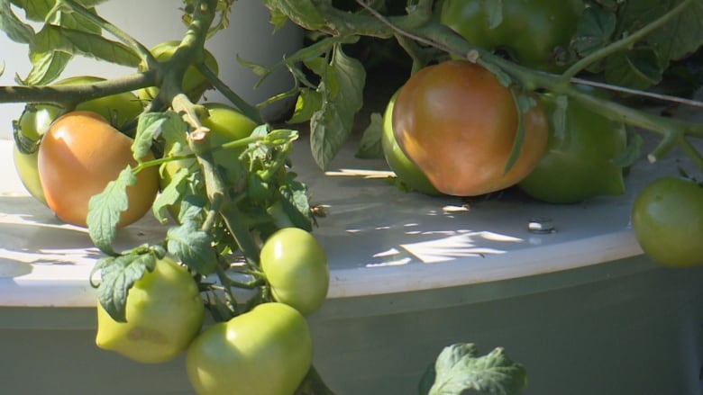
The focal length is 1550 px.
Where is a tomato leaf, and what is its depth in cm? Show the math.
Location: (336, 105)
Endpoints: (321, 167), (348, 57)
Apparent span = √((348 − 321)² + (167 − 57)²) = 113 px
Real span ≈ 6.6 cm
Depth = focal length × real span / apparent span = 1550 × 6.6 / 113 = 90.5 cm
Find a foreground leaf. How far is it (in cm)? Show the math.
Location: (109, 210)
Endpoints: (95, 246), (127, 166)
Apparent span = √((127 − 95)² + (246 − 166)²) = 86 px
Real span ≈ 4.1 cm
Depth = focal length × real span / apparent span = 1550 × 4.1 / 86 = 73.9 cm
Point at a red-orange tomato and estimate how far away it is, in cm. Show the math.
Location: (465, 129)
Endpoints: (398, 93), (534, 166)
Apparent span = √((534 − 398)² + (166 − 93)²) = 154 px
Real span ≈ 7.9 cm
Depth = focal length × real span / apparent span = 1550 × 7.9 / 154 = 79.5 cm
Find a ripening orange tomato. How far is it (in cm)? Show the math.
Location: (89, 167)
Endpoints: (43, 137), (150, 207)
Apparent span = √((150 − 43)² + (207 − 137)²) = 128 px
Real span ≈ 6.6 cm
Depth = focal length × real span / apparent span = 1550 × 6.6 / 128 = 79.9 cm
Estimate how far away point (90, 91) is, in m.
0.811
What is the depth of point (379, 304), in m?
0.787
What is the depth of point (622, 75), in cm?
89.0
